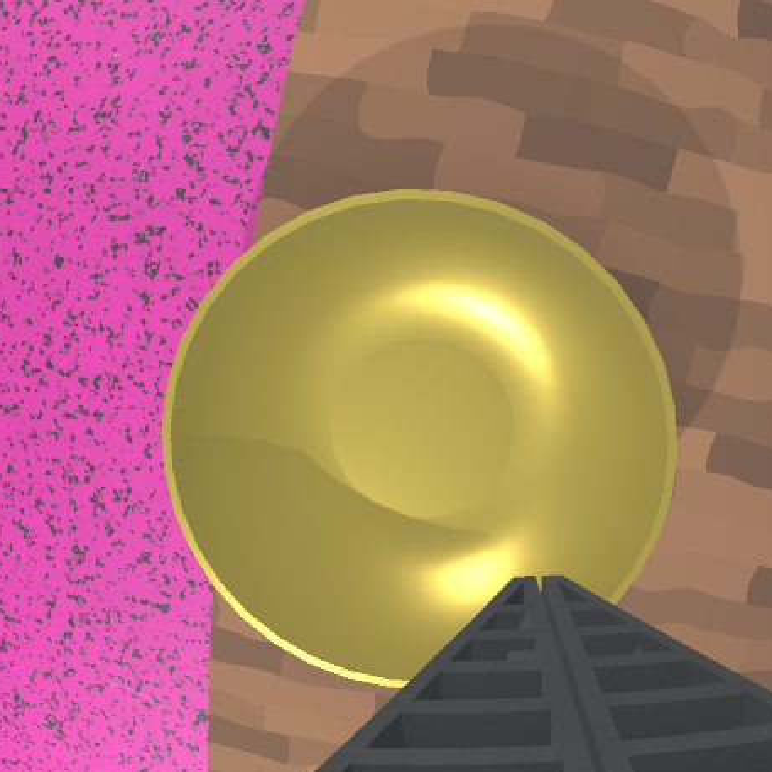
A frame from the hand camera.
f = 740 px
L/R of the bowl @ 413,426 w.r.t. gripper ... left
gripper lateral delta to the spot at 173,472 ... 4 inches left
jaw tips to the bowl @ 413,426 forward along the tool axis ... 6 inches
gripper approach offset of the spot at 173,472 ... 4 inches
